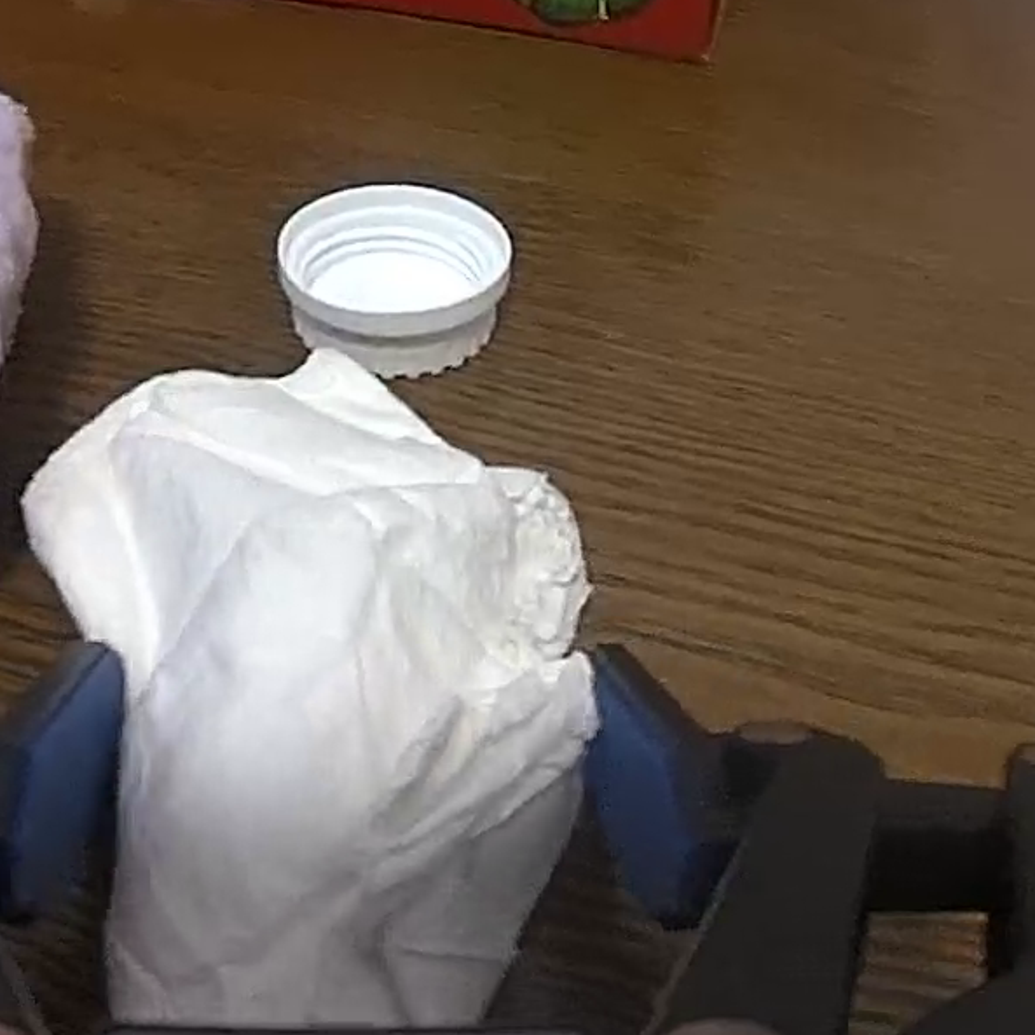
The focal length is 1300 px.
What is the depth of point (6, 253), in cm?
19.0
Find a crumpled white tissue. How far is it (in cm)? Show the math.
Position in the image: (346, 643)
Endpoints: (124, 732), (585, 654)
Span in pixels = sqrt((585 - 124)^2 + (732 - 654)^2) = 468 px
True span ≈ 4.5 cm
Distance from the camera = focal length * true span / span in pixels = 1300 * 4.5 / 468 = 12.5 cm
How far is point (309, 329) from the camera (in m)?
0.23
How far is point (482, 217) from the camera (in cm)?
23.4
